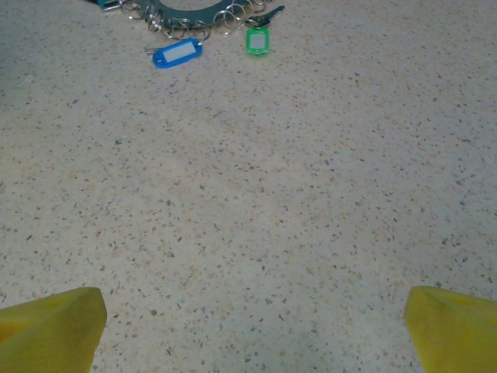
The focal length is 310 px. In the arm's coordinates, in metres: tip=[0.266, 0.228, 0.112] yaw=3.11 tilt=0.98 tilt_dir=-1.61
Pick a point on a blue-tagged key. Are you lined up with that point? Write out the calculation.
Blue-tagged key: pixel (176, 53)
Going straight down, the gripper lands at: (250, 331)
Gap right in the image ≈ -0.071 m
Gap up in the image ≈ 0.241 m
Image right, in the arm's axes = (cos(yaw), sin(yaw)) = (cos(3.11), sin(3.11)) = (-1.000, 0.032)
Image up, in the arm's axes = (-sin(yaw), cos(yaw)) = (-0.032, -1.000)
Move = gap right * image right + gap up * image up = -0.071 * (-1.000, 0.032) + 0.241 * (-0.032, -1.000) = (0.063, -0.243) m
Goal = tip + move = (0.266, 0.228) + (0.063, -0.243) = (0.329, -0.015) m
Distance to move = sqrt(0.063^2 + (-0.243)^2) = 0.251 m
Lined up (within 0.02 m)? 0.251 >= 0.02, so no
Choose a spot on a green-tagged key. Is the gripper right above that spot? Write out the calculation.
Green-tagged key: pixel (256, 38)
Going straight down, the gripper lands at: (250, 331)
Gap right in the image ≈ 0.007 m
Gap up in the image ≈ 0.263 m
Image right, in the arm's axes = (cos(yaw), sin(yaw)) = (cos(3.11), sin(3.11)) = (-1.000, 0.032)
Image up, in the arm's axes = (-sin(yaw), cos(yaw)) = (-0.032, -1.000)
Move = gap right * image right + gap up * image up = 0.007 * (-1.000, 0.032) + 0.263 * (-0.032, -1.000) = (-0.015, -0.263) m
Goal = tip + move = (0.266, 0.228) + (-0.015, -0.263) = (0.251, -0.035) m
Distance to move = sqrt((-0.015)^2 + (-0.263)^2) = 0.263 m
Lined up (within 0.02 m)? 0.263 >= 0.02, so no
